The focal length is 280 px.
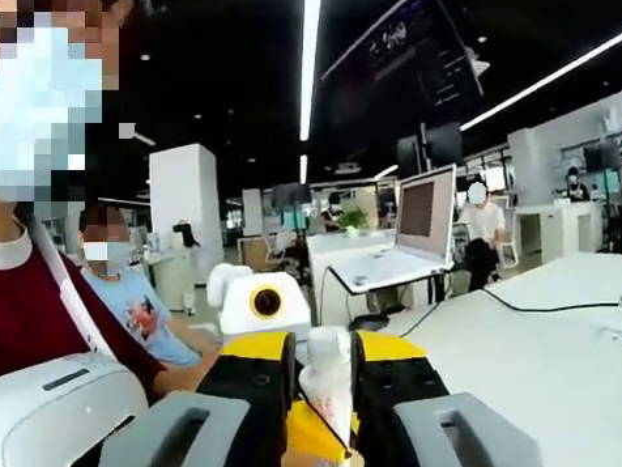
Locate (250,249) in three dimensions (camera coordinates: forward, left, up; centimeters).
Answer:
(487.2, 109.1, -29.0)

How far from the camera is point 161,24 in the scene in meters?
1.836

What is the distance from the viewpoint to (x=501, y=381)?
11.53 inches

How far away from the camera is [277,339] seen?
0.100m

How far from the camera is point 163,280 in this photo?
10.101ft

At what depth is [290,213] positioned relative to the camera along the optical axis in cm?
455.0

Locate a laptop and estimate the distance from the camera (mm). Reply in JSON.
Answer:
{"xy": [413, 226], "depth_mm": 802}

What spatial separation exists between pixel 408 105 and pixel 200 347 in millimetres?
1000

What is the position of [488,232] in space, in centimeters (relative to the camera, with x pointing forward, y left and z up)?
(207.2, -155.4, -2.1)

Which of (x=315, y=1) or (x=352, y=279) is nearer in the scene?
(x=352, y=279)

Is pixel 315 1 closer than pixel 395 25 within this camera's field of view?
No

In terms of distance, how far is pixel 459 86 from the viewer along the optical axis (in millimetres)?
499

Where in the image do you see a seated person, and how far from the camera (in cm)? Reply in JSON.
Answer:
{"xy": [126, 292], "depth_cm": 72.8}

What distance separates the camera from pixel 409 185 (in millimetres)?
851

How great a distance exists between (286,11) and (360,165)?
3461 millimetres

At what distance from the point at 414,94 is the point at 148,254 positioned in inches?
126.24

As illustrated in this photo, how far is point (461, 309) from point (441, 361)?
253 millimetres

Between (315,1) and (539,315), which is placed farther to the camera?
(315,1)

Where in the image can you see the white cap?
(326, 353)

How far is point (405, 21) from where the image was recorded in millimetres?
545
